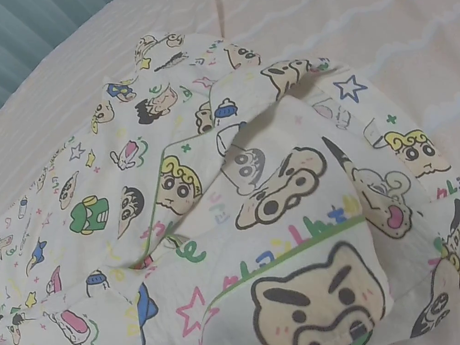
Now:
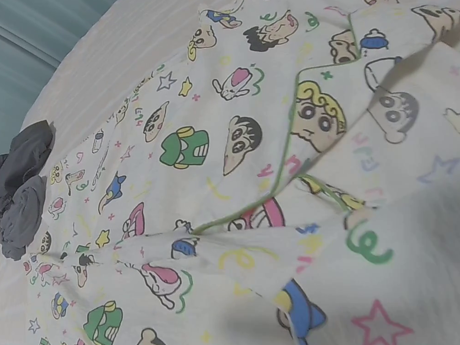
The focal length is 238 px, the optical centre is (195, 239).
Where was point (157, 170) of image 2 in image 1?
[69, 236]
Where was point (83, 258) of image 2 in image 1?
[16, 317]
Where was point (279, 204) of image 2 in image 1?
[154, 260]
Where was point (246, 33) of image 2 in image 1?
[137, 107]
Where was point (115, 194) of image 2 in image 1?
[39, 259]
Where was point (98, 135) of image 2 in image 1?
[23, 202]
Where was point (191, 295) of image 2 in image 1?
[98, 340]
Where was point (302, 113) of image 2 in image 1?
[165, 185]
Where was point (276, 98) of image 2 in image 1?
[154, 169]
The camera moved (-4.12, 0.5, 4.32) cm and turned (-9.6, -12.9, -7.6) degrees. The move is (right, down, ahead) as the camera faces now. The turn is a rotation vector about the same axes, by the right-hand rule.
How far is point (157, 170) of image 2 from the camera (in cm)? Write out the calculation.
Same point in image 1: (69, 236)
Lens distortion: too large to triangulate
Depth ≈ 22.1 cm
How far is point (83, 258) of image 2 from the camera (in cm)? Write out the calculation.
Same point in image 1: (16, 317)
Lens distortion: too large to triangulate
Depth ≈ 24.1 cm
